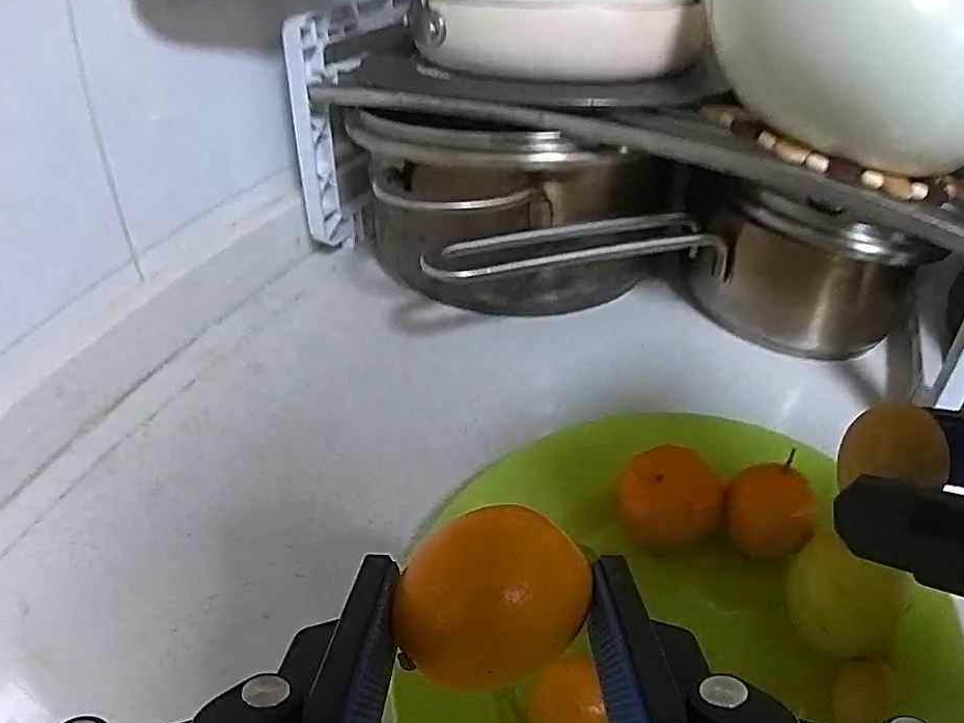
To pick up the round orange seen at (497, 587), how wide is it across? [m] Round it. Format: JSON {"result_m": 0.04}
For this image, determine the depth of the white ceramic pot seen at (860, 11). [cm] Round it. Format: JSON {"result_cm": 18}
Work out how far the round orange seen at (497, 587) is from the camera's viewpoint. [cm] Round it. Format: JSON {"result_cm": 10}
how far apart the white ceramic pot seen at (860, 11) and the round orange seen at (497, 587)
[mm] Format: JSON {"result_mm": 243}
